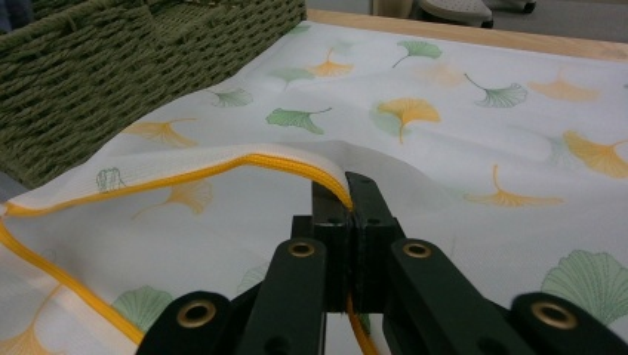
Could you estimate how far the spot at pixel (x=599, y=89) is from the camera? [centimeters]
28.9 cm.

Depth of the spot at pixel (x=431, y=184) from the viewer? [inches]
9.2 in.

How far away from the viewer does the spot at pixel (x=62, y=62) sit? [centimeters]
22.4 cm.

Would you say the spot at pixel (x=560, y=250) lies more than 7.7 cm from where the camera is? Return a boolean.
True

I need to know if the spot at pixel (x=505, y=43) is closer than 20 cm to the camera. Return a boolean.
False

